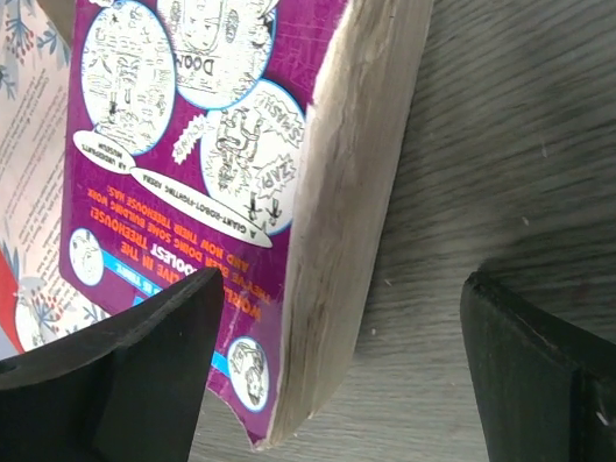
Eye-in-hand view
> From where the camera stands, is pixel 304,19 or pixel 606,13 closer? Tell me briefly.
That would be pixel 606,13.
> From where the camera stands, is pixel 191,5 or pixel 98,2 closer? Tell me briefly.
That would be pixel 191,5.
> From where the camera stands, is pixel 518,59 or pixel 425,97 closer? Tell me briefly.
That would be pixel 518,59.
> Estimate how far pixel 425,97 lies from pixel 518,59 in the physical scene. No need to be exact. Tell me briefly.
It's about 3 centimetres.
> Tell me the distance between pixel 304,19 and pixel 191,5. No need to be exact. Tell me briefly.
Around 4 centimetres, point to point.
